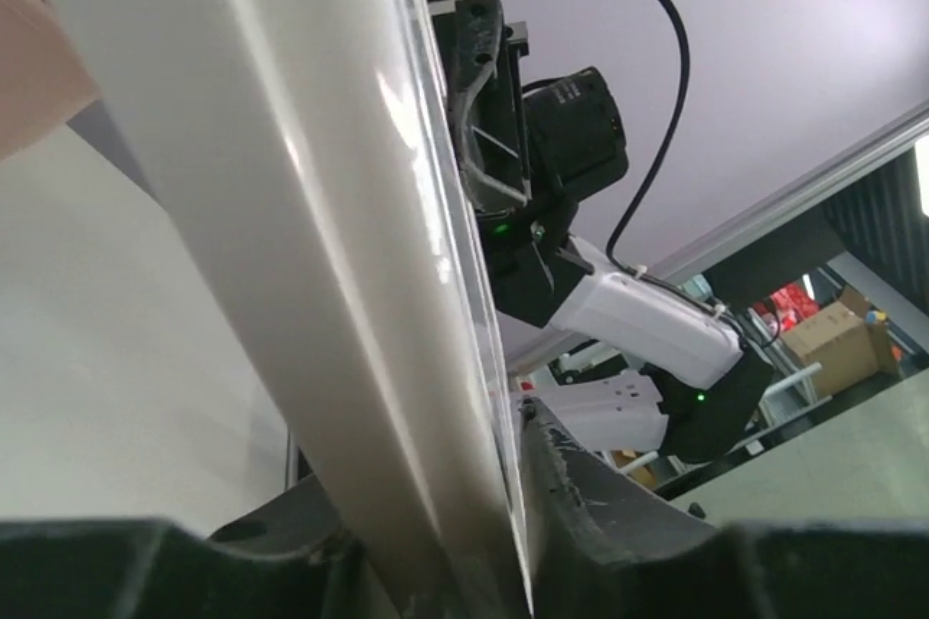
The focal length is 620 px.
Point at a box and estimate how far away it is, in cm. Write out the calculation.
Position in the image: (834, 338)
Edges: (819, 311), (864, 379)
Size in pixels = sqrt((864 - 819)^2 + (379 - 311)^2) = 82 px
Physical size: about 46.4 cm
Depth = focal length * physical size / size in pixels = 620 * 46.4 / 82 = 350.8 cm
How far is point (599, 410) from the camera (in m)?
0.548
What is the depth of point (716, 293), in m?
0.977
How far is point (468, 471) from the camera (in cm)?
7.4
